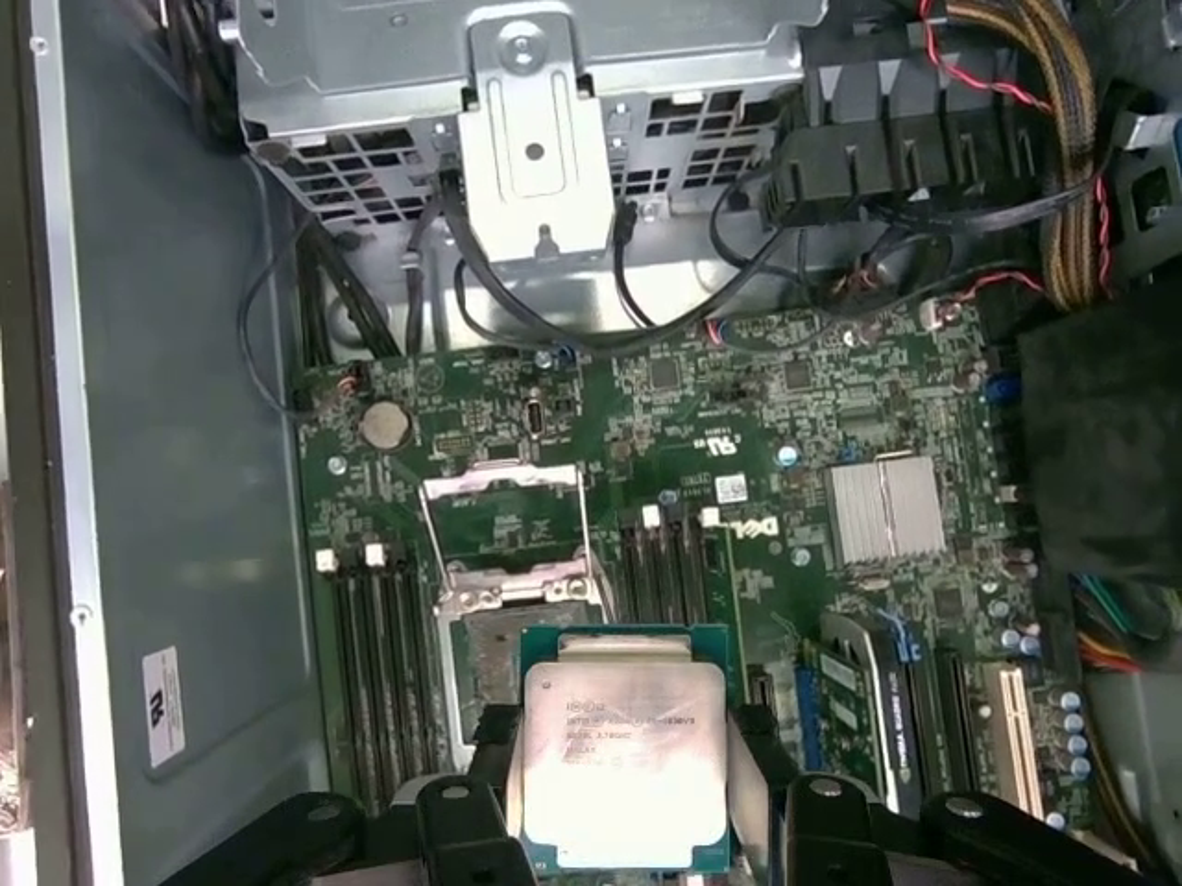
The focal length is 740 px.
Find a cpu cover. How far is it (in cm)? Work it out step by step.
Location: (503, 480)
Endpoints: (436, 619), (608, 599)
Size in pixels = sqrt((608 - 436)^2 + (619 - 599)^2) = 173 px
Physical size: about 7.4 cm
Distance from the camera = focal length * physical size / size in pixels = 740 * 7.4 / 173 = 31.7 cm
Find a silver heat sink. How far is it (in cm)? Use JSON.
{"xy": [887, 512], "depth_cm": 30.9}
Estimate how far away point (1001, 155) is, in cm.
25.2
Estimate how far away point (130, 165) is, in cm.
21.4
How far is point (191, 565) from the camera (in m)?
0.227
